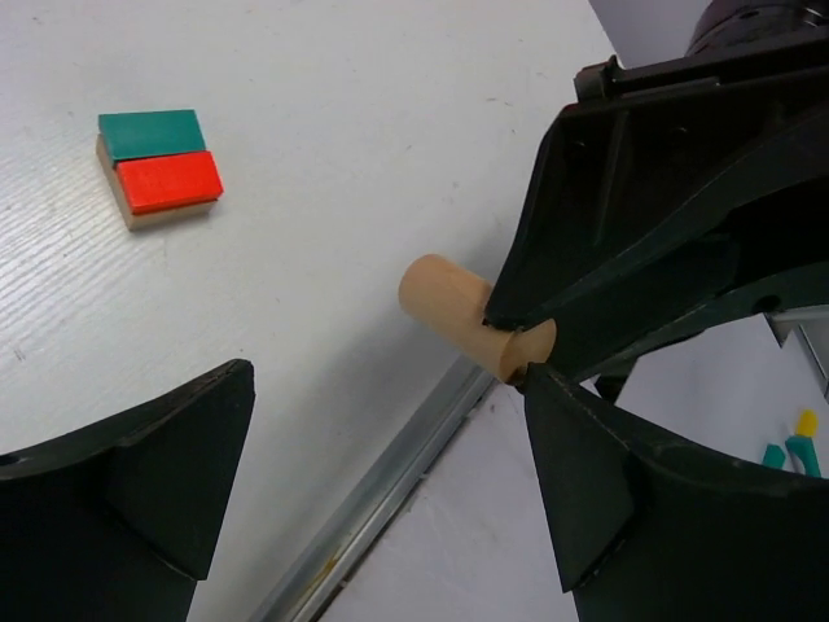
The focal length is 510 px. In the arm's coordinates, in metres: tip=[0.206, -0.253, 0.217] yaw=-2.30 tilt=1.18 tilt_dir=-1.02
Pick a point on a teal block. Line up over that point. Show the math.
Teal block: at (169, 132)
Where the gripper would land: (212, 396)
Gap right in the image ≈ -0.046 m
Gap up in the image ≈ 0.141 m
Image right, in the arm's axes = (cos(yaw), sin(yaw)) = (cos(-2.30), sin(-2.30)) = (-0.666, -0.746)
Image up, in the arm's axes = (-sin(yaw), cos(yaw)) = (0.746, -0.666)
Move = gap right × image right + gap up × image up = -0.046 × (-0.666, -0.746) + 0.141 × (0.746, -0.666) = (0.136, -0.060) m
Target = tip + move = (0.206, -0.253) + (0.136, -0.060) = (0.342, -0.313) m
Length of the move = √(0.136² + (-0.060)²) = 0.149 m
Lined up to begin with (within 0.02 m)? 0.149 ≥ 0.02, so no
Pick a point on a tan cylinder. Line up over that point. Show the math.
Tan cylinder: at (442, 294)
Where the gripper would land: (212, 396)
Gap right in the image ≈ 0.018 m
Gap up in the image ≈ 0.026 m
Image right, in the arm's axes = (cos(yaw), sin(yaw)) = (cos(-2.30), sin(-2.30)) = (-0.666, -0.746)
Image up, in the arm's axes = (-sin(yaw), cos(yaw)) = (0.746, -0.666)
Move = gap right × image right + gap up × image up = 0.018 × (-0.666, -0.746) + 0.026 × (0.746, -0.666) = (0.007, -0.031) m
Target = tip + move = (0.206, -0.253) + (0.007, -0.031) = (0.213, -0.284) m
Length of the move = √(0.007² + (-0.031)²) = 0.032 m
Lined up to begin with (within 0.02 m)? 0.032 ≥ 0.02, so no
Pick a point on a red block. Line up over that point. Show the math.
Red block: at (169, 182)
Where the gripper would land: (212, 396)
Gap right in the image ≈ -0.042 m
Gap up in the image ≈ 0.114 m
Image right, in the arm's axes = (cos(yaw), sin(yaw)) = (cos(-2.30), sin(-2.30)) = (-0.666, -0.746)
Image up, in the arm's axes = (-sin(yaw), cos(yaw)) = (0.746, -0.666)
Move = gap right × image right + gap up × image up = -0.042 × (-0.666, -0.746) + 0.114 × (0.746, -0.666) = (0.113, -0.045) m
Target = tip + move = (0.206, -0.253) + (0.113, -0.045) = (0.319, -0.298) m
Length of the move = √(0.113² + (-0.045)²) = 0.122 m
Lined up to begin with (within 0.02 m)? 0.122 ≥ 0.02, so no
